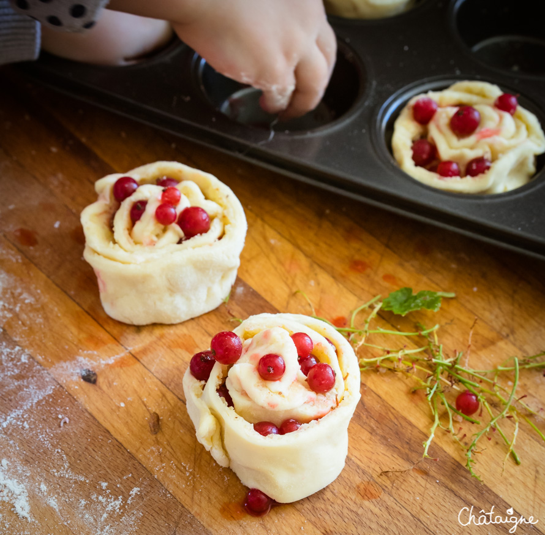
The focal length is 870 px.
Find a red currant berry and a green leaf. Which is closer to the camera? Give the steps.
Red currant berry: at (226, 347), depth ≈ 29.0 cm
Green leaf: at (413, 301), depth ≈ 33.9 cm
Comparison: 29.0 < 33.9
Answer: red currant berry
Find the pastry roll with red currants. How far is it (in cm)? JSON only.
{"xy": [275, 404], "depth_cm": 28.2}
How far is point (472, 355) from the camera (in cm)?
33.6
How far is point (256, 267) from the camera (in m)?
0.360
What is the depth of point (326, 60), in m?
0.365
